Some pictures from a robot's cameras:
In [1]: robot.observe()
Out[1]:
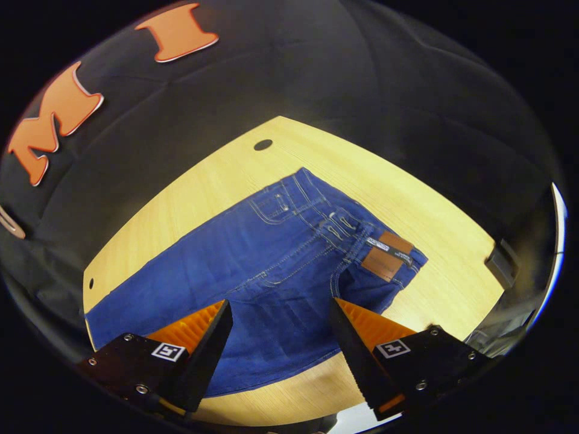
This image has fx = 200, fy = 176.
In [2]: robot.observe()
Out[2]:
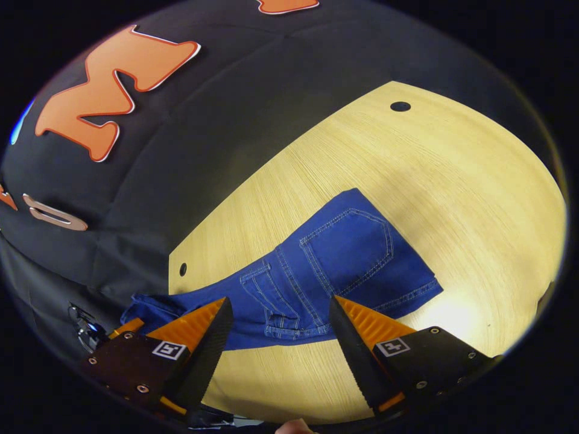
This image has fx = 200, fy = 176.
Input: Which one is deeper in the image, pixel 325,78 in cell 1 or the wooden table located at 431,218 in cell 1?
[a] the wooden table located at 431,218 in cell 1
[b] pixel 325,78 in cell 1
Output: b
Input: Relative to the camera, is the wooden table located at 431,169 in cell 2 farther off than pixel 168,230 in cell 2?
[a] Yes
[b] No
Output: b
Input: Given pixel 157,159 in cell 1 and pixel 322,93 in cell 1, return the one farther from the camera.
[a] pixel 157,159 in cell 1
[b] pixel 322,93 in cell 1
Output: b
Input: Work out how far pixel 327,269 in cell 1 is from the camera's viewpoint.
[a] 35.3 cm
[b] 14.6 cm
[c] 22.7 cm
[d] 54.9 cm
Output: c
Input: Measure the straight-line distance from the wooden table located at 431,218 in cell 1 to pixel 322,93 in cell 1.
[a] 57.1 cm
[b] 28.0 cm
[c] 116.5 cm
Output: a
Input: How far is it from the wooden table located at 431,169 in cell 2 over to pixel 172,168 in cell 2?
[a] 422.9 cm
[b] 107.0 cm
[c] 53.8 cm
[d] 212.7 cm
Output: c
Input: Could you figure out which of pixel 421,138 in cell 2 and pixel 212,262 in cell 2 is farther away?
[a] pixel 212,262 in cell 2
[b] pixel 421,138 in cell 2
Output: a
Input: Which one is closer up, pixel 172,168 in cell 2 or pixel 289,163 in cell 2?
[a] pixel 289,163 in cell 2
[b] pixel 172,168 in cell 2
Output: b
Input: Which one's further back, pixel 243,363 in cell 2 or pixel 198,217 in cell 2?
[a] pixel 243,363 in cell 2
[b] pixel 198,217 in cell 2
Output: b
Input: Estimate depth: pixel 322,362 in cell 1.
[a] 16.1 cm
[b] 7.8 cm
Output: a
